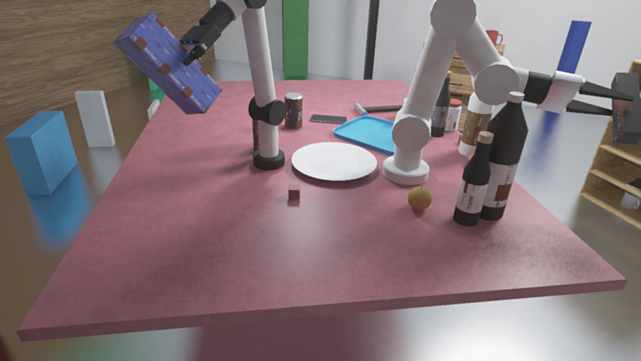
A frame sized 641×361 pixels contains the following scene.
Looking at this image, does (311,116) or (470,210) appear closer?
(470,210)

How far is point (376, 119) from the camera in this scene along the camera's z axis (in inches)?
62.58

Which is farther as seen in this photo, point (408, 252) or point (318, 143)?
point (318, 143)

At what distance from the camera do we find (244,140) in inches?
55.13

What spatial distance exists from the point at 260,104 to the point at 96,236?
52.3 centimetres

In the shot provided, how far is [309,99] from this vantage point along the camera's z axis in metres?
1.814

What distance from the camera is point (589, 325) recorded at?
4.949 ft

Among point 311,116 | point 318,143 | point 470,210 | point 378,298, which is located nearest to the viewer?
point 378,298

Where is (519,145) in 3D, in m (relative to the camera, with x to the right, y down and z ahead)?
(0.448, -0.080, 0.916)

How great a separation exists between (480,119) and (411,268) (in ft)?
2.119

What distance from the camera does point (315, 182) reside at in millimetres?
1157

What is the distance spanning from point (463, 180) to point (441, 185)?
0.215 m

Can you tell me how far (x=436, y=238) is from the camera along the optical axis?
94.1cm

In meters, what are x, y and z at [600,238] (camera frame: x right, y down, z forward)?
(1.376, 0.283, 1.991)

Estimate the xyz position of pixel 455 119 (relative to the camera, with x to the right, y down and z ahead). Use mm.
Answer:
(497, -225, 1494)

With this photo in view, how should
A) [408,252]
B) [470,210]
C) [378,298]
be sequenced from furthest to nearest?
[470,210] → [408,252] → [378,298]

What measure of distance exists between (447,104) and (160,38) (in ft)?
3.200

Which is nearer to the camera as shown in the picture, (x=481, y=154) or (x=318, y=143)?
(x=481, y=154)

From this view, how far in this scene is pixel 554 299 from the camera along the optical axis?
162.2cm

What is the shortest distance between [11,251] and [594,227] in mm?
2766

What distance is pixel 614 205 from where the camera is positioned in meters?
2.245

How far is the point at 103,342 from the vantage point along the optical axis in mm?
1379

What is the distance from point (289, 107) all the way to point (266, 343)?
0.826 meters
